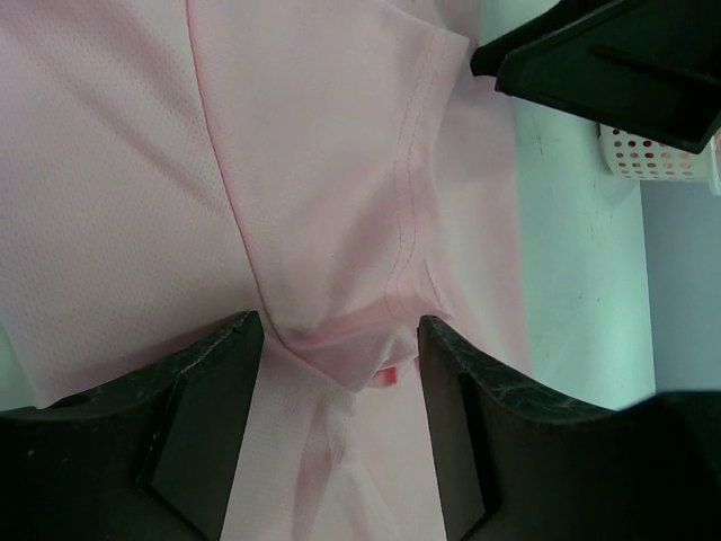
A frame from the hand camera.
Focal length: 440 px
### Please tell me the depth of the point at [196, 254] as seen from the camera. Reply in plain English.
The point at [196, 254] sits about 5.0 inches away.

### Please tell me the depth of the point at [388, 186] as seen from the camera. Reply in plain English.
The point at [388, 186] sits about 7.5 inches away.

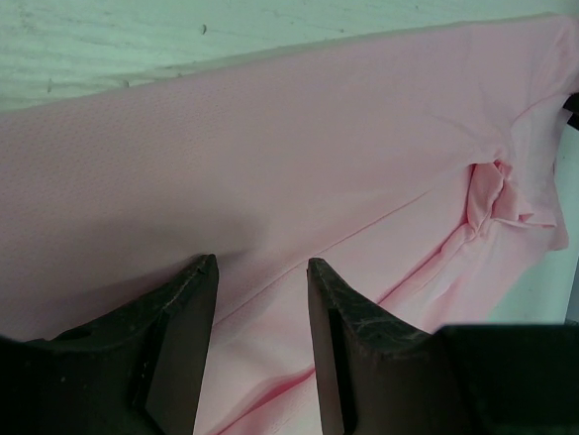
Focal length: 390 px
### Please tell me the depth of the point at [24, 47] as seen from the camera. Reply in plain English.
The point at [24, 47] sits about 4.0 inches away.

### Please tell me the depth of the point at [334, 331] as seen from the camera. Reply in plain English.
The point at [334, 331] sits about 3.6 inches away.

